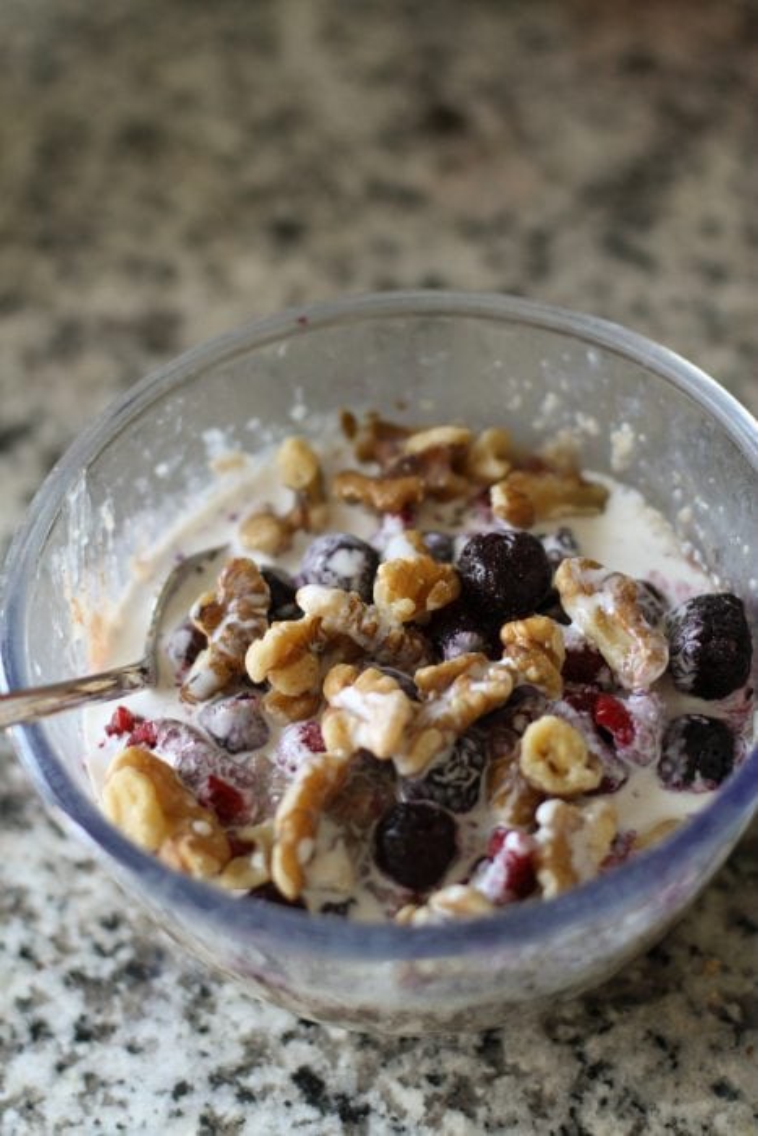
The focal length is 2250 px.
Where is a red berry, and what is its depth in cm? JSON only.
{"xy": [507, 867], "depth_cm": 35.2}
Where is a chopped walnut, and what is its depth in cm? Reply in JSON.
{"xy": [408, 716], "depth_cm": 36.0}
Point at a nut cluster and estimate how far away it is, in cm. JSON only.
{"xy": [228, 627], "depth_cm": 39.3}
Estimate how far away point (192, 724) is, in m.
0.390
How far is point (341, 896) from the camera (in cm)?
35.9
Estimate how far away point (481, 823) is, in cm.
36.6
